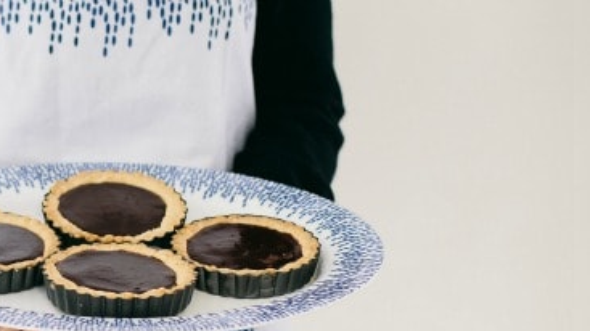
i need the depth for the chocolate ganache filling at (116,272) Roughly 138.0 cm
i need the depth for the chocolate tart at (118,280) Roughly 136.7 cm
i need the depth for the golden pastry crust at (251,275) Roughly 137.4 cm
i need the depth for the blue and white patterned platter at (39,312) Roughly 133.2 cm
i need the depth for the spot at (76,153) Roughly 153.2 cm
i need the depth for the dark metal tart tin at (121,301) Roughly 133.6 cm
